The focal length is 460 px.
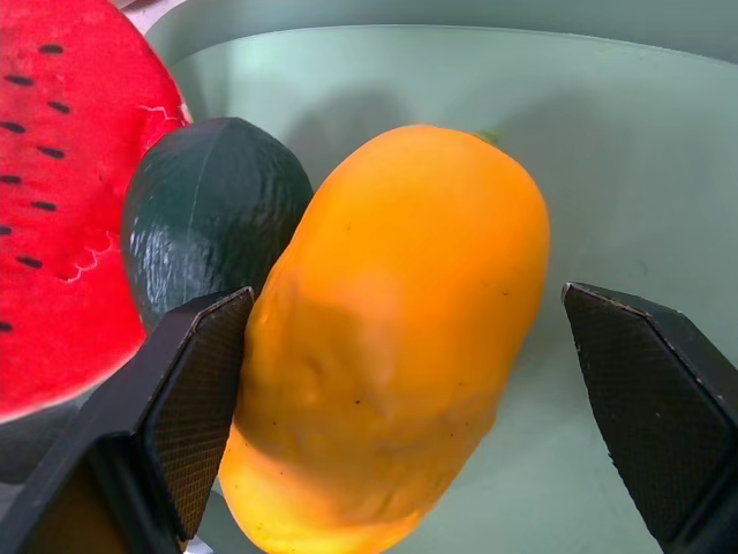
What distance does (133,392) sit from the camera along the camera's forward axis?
6.1 centimetres

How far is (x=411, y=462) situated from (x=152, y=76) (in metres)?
0.159

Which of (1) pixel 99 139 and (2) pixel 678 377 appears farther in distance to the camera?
(1) pixel 99 139

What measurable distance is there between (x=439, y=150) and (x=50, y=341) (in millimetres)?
140

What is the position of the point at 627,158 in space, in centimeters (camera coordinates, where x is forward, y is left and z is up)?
(10.8, -6.4, 2.8)

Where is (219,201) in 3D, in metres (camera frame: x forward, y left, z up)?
(0.105, 0.033, 0.017)

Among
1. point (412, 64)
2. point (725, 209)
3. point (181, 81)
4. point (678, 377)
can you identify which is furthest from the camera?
point (181, 81)

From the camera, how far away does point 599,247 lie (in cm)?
10.9

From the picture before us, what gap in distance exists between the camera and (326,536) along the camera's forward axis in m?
0.085

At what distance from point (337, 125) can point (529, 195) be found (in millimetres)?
81

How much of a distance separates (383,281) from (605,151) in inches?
2.89

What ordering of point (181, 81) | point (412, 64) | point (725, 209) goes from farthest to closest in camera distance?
point (181, 81), point (412, 64), point (725, 209)

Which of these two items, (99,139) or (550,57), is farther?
(99,139)

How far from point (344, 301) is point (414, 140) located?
3.4 cm

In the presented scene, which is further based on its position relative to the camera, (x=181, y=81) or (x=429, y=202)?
(x=181, y=81)

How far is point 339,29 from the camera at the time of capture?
0.149 m

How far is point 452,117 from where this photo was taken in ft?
0.421

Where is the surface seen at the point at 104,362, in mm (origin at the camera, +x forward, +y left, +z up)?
(154, 88, -30)

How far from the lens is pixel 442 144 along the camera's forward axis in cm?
8.5

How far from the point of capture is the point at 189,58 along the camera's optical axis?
7.15 inches

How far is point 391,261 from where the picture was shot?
2.95 inches

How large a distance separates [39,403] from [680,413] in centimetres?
17.2

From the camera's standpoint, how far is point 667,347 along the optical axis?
6.8 centimetres
